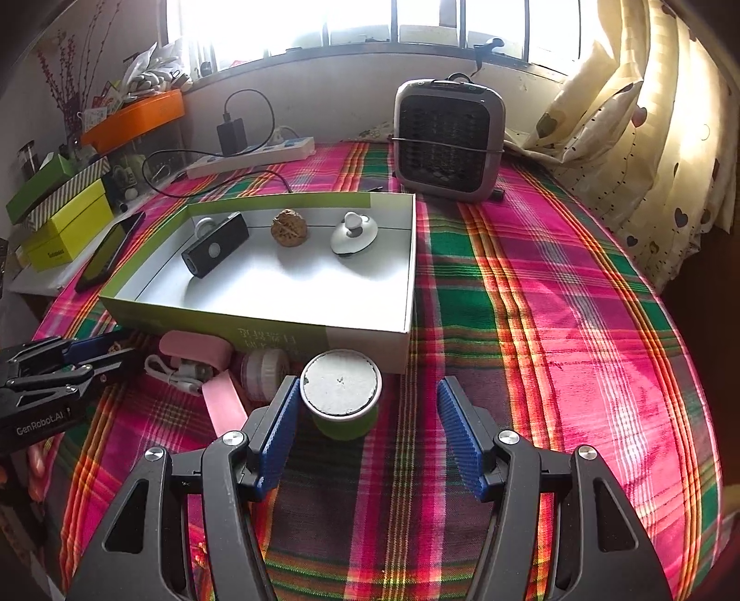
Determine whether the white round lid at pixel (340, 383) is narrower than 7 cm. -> Yes
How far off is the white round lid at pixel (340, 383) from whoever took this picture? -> 11.3 cm
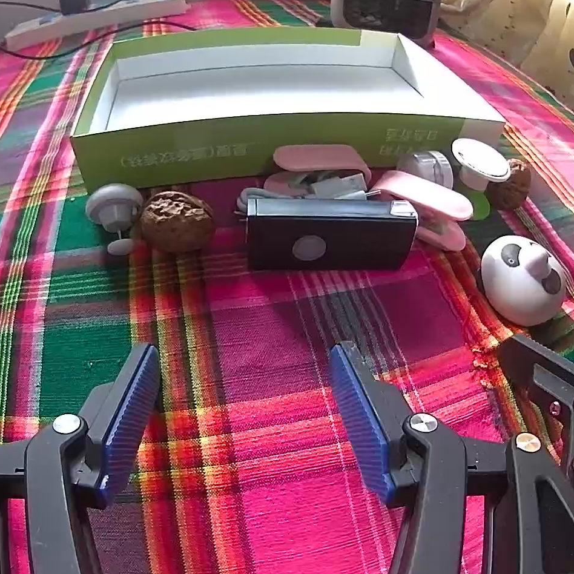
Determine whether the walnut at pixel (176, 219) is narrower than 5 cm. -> Yes
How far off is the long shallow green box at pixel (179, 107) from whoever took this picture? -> 22.9 cm
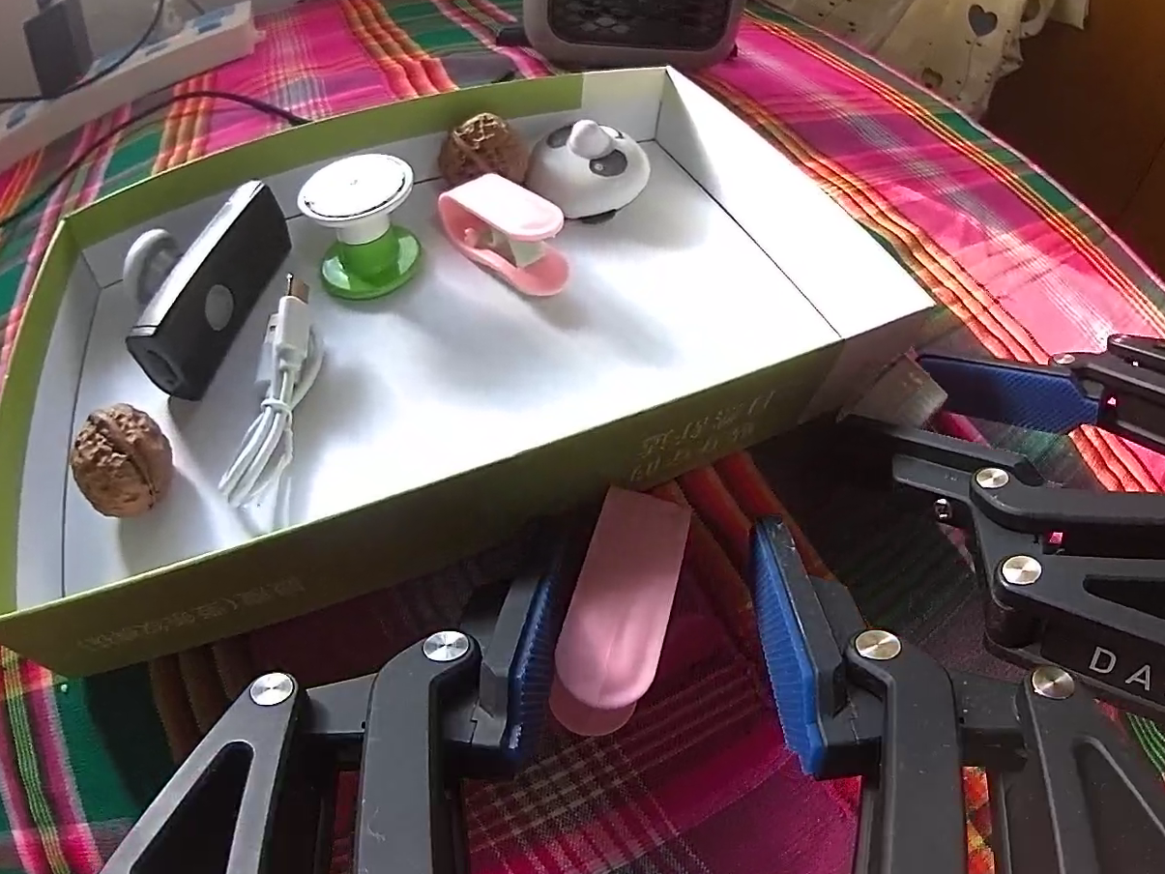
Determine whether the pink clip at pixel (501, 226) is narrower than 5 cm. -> Yes
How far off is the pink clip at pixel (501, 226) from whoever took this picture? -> 15.2 cm
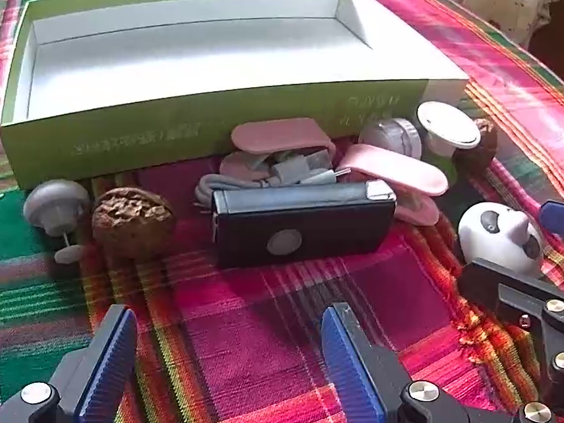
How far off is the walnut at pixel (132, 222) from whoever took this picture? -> 13.2 cm
